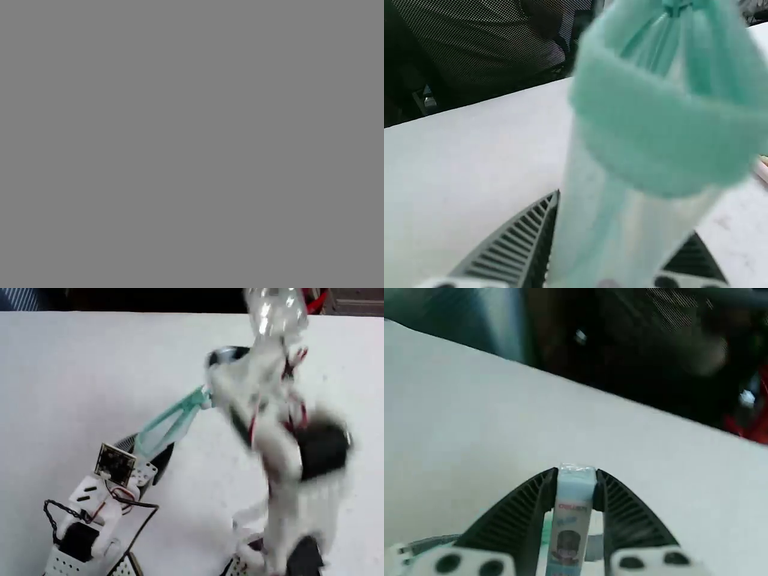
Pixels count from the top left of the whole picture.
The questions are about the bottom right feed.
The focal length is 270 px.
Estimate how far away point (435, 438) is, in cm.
42.7
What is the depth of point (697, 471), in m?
0.416
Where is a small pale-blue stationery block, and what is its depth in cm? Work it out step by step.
Pixel: (574, 518)
Edges: (552, 519), (589, 523)
Span in pixels = sqrt((589 - 552)^2 + (523 - 519)^2) = 37 px
Physical span ≈ 1.8 cm
Distance = focal length * physical span / span in pixels = 270 * 1.8 / 37 = 13.1 cm
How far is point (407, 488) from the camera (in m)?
0.387
